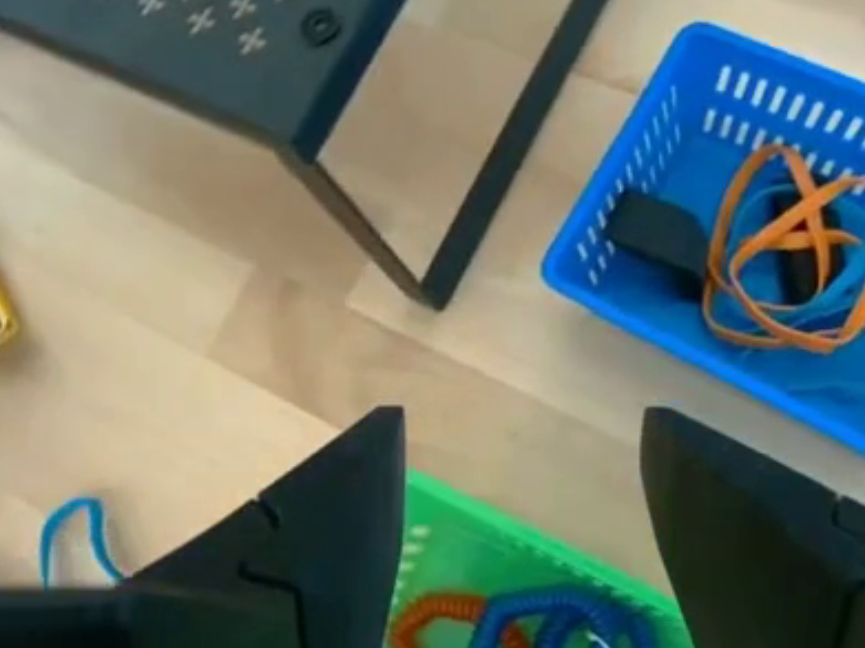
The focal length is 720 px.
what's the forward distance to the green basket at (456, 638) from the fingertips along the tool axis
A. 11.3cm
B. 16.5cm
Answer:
A
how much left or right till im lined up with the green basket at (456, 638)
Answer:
left: 1.4cm
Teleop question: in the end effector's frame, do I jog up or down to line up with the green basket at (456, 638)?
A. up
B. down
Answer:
B
